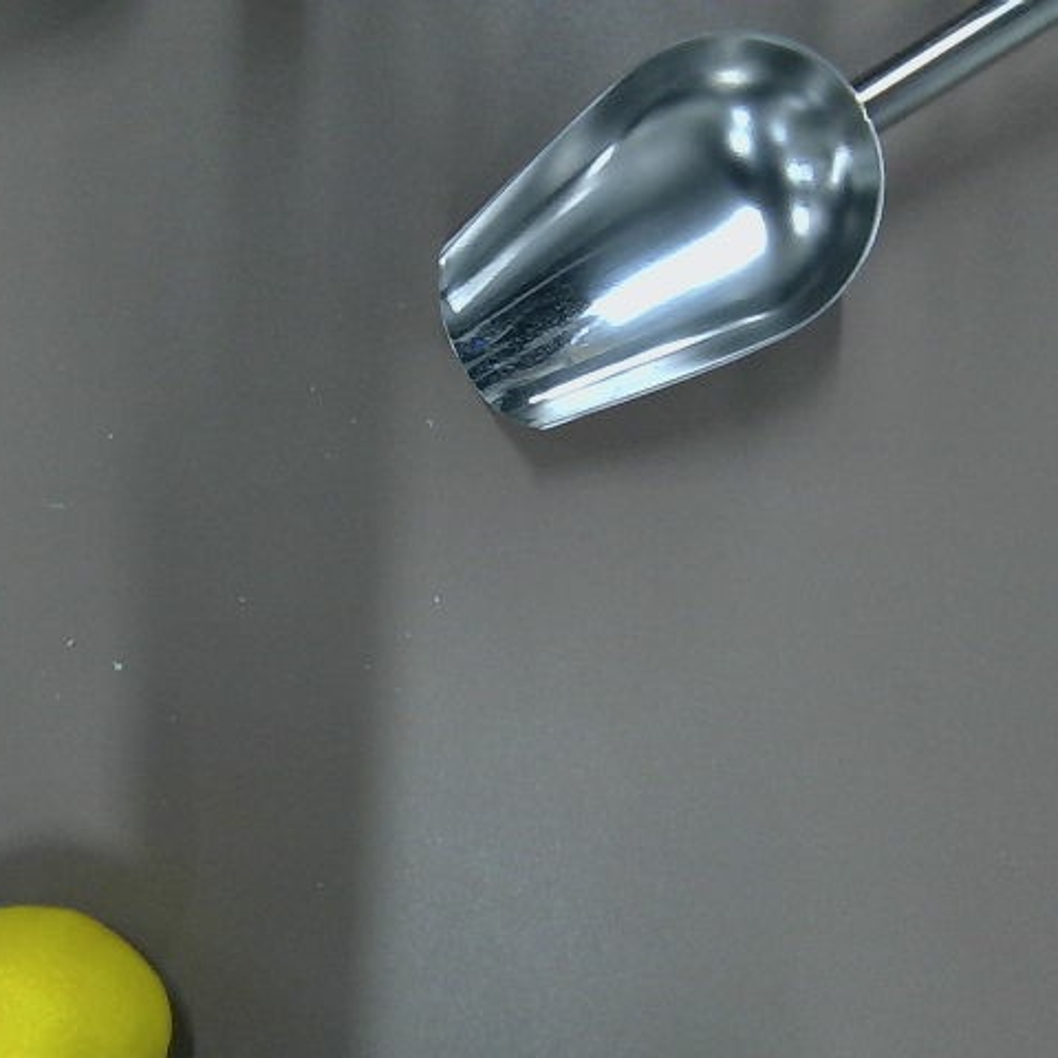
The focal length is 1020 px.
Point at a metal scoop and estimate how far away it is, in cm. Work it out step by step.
Location: (664, 221)
Edges: (651, 58), (854, 276)
Size in the image = sqrt((854 - 651)**2 + (276 - 58)**2) = 298 px
Physical size ~ 9.5 cm
Depth = focal length * physical size / size in the image = 1020 * 9.5 / 298 = 32.5 cm
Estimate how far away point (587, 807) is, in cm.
37.0
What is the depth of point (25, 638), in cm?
37.5
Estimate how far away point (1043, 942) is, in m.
0.366
